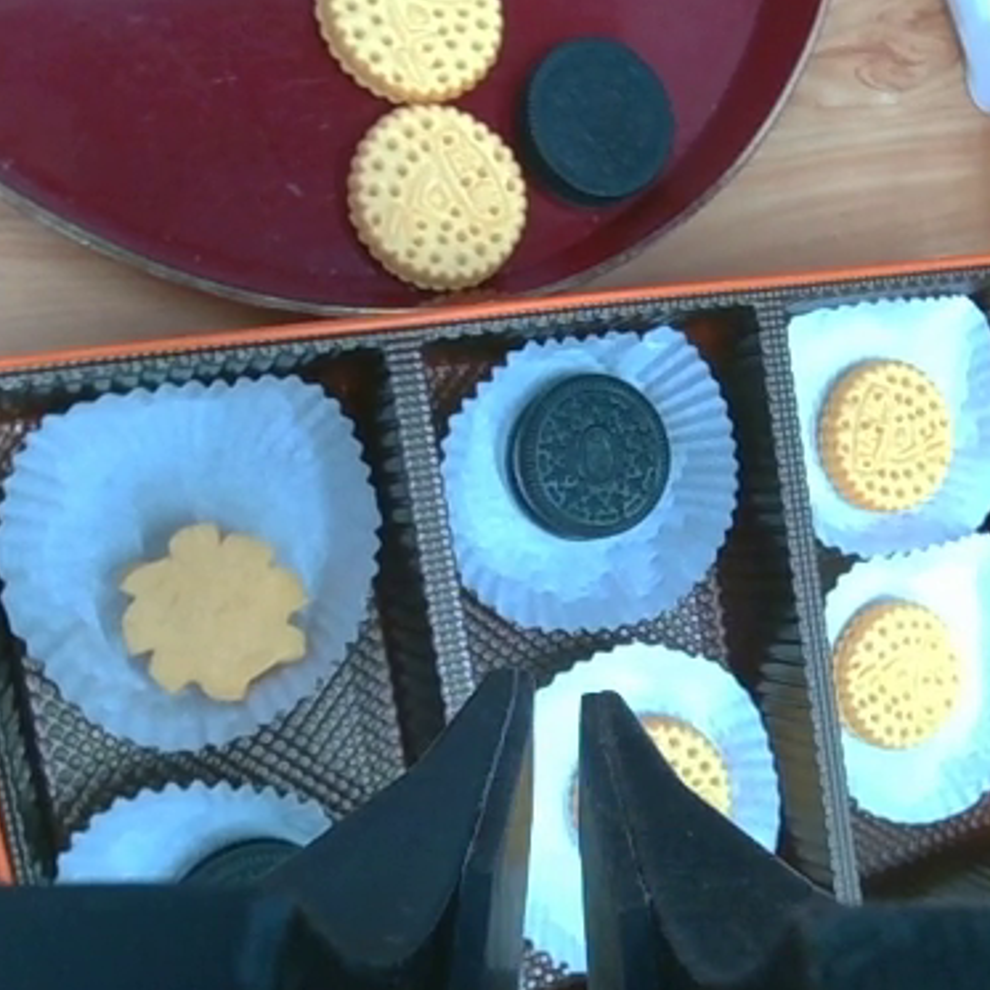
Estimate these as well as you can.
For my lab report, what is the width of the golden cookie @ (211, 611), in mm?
Roughly 38mm.
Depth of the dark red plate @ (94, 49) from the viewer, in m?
0.278m, roughly.
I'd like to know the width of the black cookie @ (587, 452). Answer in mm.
47mm or so.
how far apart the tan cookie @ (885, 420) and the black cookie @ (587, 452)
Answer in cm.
It's about 10.7cm.
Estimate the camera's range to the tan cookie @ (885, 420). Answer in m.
About 0.364m.
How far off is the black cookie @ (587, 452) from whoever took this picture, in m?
Roughly 0.319m.
